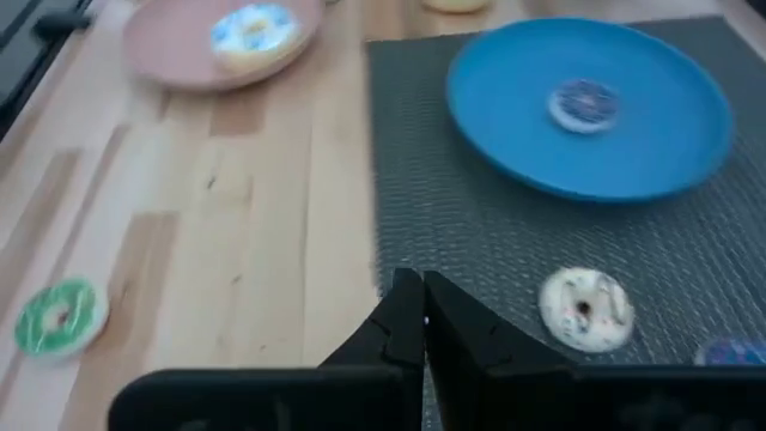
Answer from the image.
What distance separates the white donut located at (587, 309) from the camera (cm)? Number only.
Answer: 21.8
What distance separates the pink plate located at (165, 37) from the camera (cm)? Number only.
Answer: 39.0
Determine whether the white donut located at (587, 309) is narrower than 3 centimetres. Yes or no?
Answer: No.
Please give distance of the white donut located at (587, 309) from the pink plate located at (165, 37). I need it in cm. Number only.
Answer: 44.3
